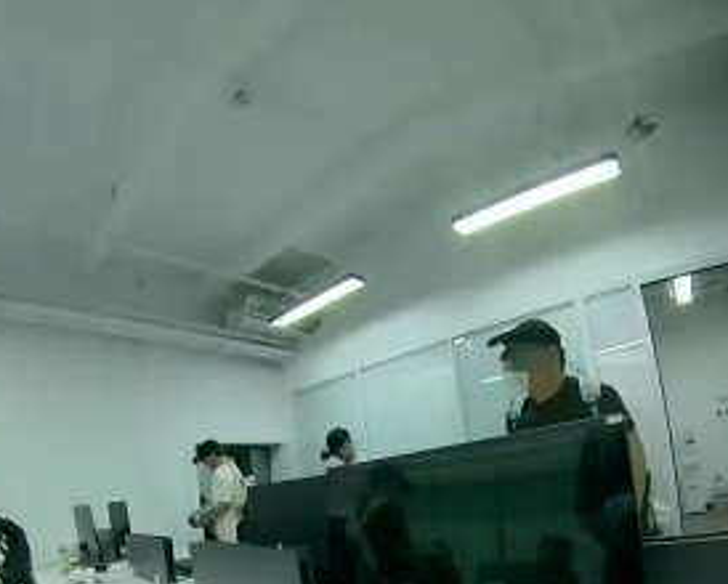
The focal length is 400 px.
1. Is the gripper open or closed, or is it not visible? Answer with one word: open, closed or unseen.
Unseen
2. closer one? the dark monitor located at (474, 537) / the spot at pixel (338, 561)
dark monitor located at (474, 537)
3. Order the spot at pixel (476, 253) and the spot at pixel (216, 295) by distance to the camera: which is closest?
spot at pixel (476, 253)
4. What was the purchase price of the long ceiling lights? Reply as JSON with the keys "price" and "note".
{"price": null, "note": "The price can't be told from the photo."}
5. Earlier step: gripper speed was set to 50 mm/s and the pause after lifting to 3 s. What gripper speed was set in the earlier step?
50 mm/s
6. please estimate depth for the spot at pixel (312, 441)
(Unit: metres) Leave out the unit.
4.26
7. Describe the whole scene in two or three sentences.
The photo shows an office-like room from a low, tilted angle, with white walls and long bright lights on the ceiling. Several people wearing dark caps are standing in the room, and a large dark screen-like panel fills much of the lower right. More dark monitors stand at the lower left, and glass-like panels line the wall behind.
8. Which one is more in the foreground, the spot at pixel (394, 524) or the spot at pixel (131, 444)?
spot at pixel (394, 524)
